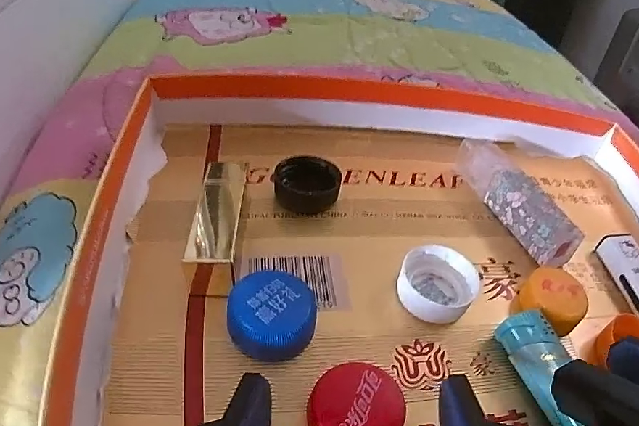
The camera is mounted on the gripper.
the black cap located at (307, 182), width
Give it in centimeters. Leave out the unit.
=> 3.0
I'm trying to figure out if the black cap located at (307, 182) or the gold box is closer to the camera. Which?
=> gold box
How far does the black cap located at (307, 182) sit from the gold box located at (211, 247) (centimeters)? Leave out the unit.
=> 6.3
What distance separates the red cap located at (356, 414) from the camera (centimeters)? Leave out the unit.
=> 12.6
